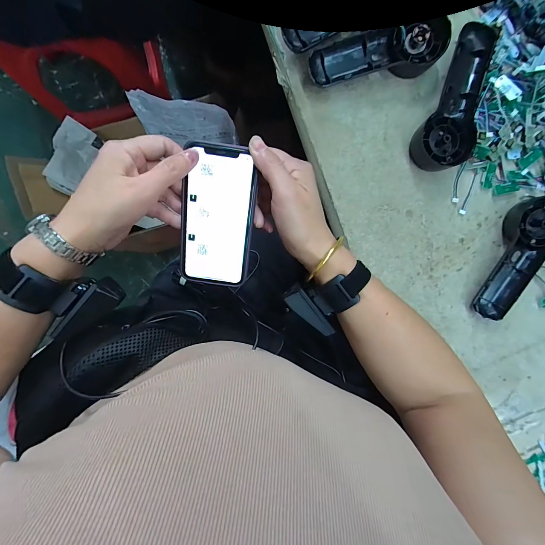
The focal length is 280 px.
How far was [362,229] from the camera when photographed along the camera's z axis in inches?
13.40

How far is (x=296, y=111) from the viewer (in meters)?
0.337

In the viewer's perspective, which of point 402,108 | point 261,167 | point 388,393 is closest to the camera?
point 261,167

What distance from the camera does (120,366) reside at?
287 mm

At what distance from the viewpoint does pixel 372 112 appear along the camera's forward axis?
33.6cm

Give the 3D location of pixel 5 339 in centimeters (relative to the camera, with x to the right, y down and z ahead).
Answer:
(-22.6, 5.7, 24.1)

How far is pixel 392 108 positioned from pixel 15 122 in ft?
4.214

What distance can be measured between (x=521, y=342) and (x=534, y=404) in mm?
80

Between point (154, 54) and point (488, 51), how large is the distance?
0.934m

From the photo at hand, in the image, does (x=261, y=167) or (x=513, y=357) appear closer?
(x=261, y=167)

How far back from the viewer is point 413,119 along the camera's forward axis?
0.336 meters

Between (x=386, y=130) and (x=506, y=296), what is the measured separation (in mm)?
244

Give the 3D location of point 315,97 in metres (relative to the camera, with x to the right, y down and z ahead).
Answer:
(0.050, -0.204, 0.331)

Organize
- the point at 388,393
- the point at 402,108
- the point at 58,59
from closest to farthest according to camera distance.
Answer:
1. the point at 388,393
2. the point at 402,108
3. the point at 58,59

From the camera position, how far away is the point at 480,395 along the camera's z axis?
280 millimetres

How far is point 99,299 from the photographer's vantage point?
26.7 cm

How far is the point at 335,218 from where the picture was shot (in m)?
0.347

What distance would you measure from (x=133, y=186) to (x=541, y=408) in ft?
1.760

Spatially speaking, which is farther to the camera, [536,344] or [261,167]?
[536,344]

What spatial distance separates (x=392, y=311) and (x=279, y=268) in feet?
0.721

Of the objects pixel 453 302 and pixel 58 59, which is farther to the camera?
pixel 58 59

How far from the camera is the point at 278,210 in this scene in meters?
0.276

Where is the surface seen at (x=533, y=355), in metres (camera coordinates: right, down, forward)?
(0.332, 0.105, 0.362)
